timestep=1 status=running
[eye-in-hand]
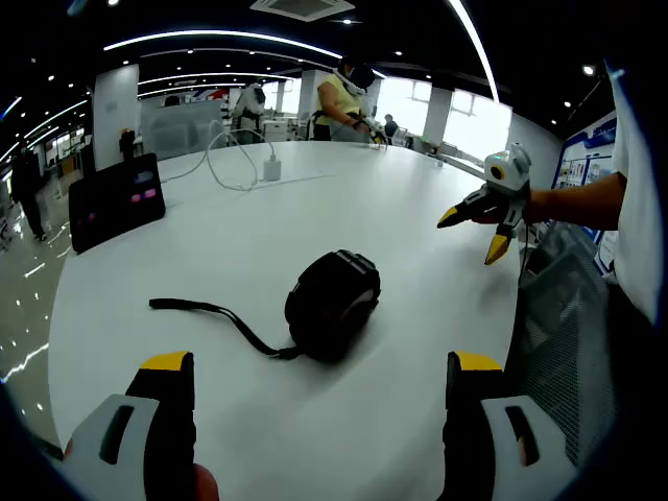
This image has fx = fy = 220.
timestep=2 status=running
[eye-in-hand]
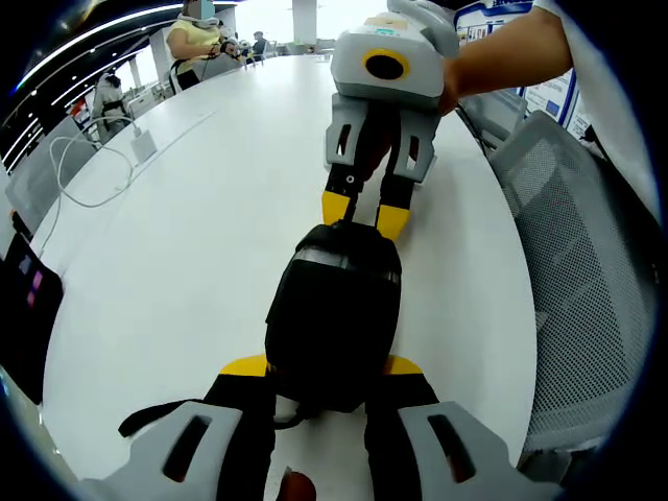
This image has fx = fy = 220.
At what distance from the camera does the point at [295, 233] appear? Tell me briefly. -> 0.196 m or so.
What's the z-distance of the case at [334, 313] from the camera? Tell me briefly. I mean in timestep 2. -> Roughly 0.064 m.
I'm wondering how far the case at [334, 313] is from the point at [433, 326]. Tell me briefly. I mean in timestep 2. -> They're about 0.122 m apart.
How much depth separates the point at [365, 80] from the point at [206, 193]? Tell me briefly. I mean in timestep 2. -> My estimate is 0.119 m.
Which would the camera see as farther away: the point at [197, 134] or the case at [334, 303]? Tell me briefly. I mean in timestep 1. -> The point at [197, 134] is further.
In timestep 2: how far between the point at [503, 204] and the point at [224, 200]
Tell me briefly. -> Around 0.358 m, point to point.
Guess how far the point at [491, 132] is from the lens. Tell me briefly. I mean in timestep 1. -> 3.445 m from the camera.
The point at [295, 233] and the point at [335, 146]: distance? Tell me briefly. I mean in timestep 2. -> Somewhere around 0.083 m.
